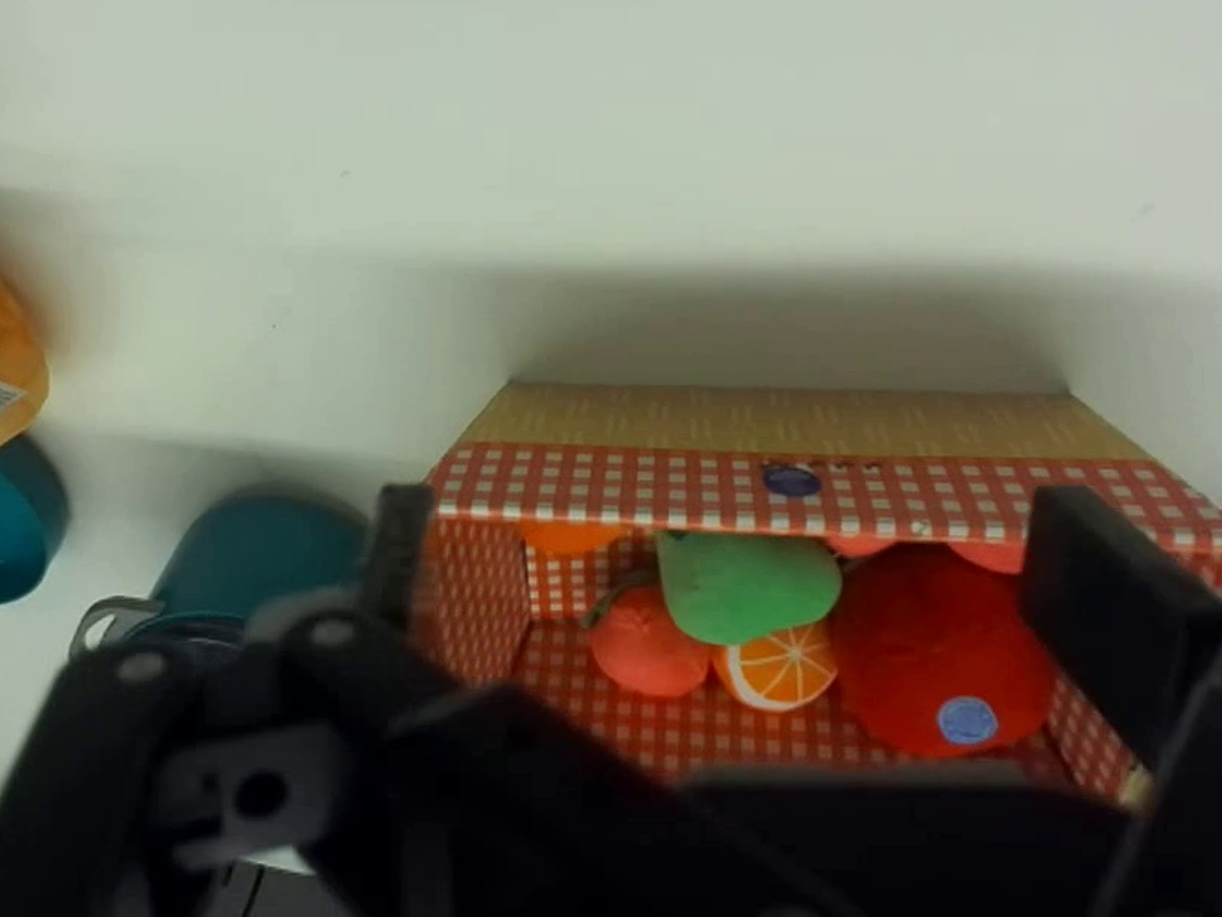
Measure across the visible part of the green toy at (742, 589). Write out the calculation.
Physical span ≈ 6.5 cm
Edge pixels: (662, 587), (837, 593)
Span in the image = sqrt((837 - 662)^2 + (593 - 587)^2) = 175 px
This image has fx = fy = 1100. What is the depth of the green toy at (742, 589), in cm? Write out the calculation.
Depth = focal length * physical span / span in the image = 1100 * 6.5 / 175 = 40.9 cm
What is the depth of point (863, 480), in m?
0.361
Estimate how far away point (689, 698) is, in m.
0.481
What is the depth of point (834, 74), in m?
0.357
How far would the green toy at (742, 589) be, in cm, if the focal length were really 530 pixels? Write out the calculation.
Depth = focal length * physical span / span in the image = 530 * 6.5 / 175 = 19.7 cm
